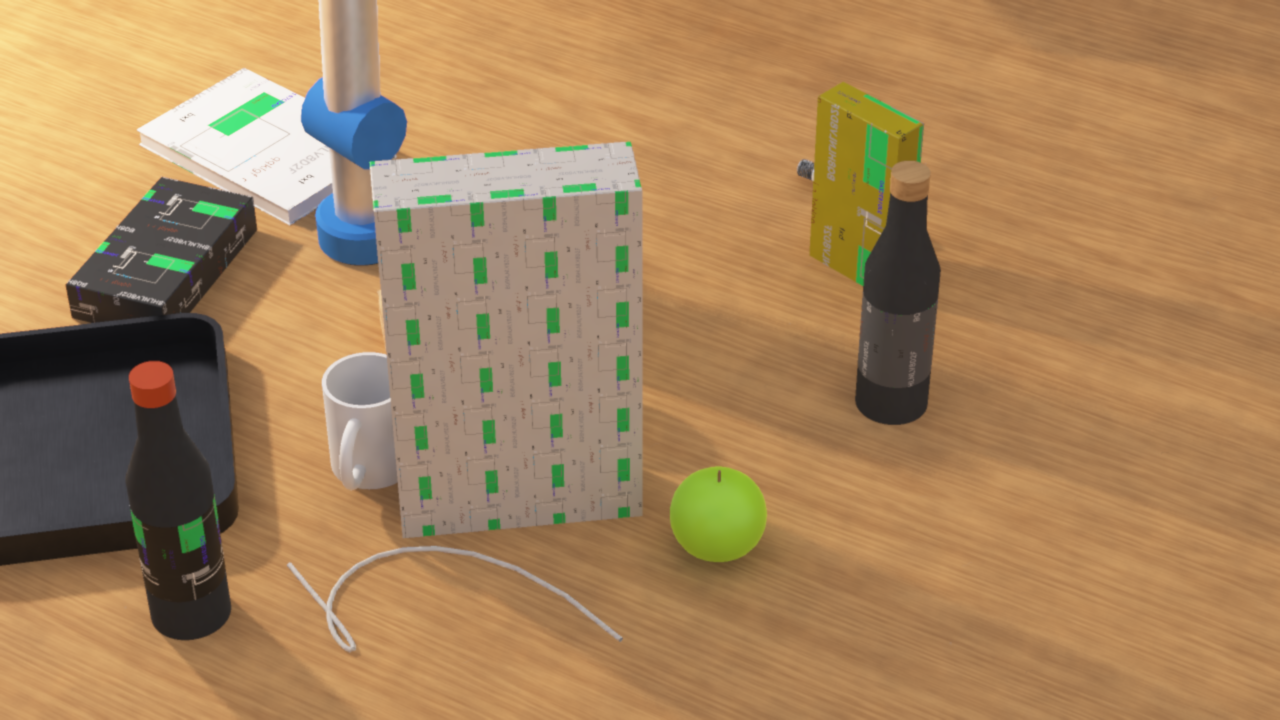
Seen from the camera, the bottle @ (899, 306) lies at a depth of 1.90 m.
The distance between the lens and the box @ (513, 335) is 1.76 m.
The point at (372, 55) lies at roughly 2.03 m from the camera.
